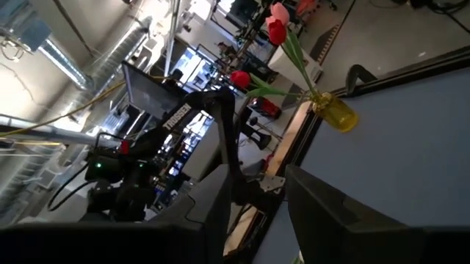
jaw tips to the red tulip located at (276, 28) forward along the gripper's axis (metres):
0.40
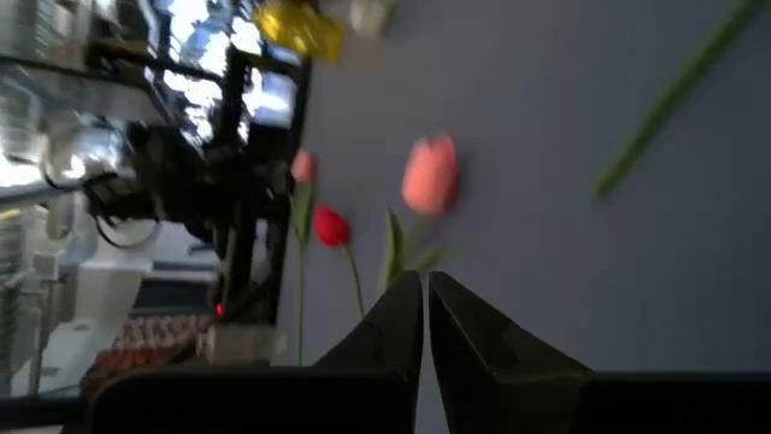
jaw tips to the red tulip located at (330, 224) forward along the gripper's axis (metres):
0.30
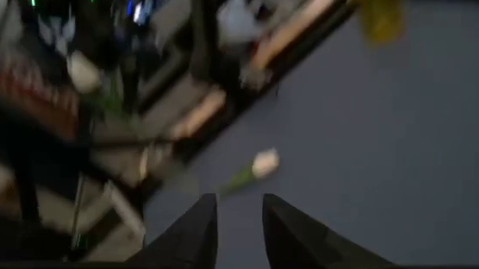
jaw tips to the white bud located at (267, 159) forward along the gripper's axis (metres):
0.36
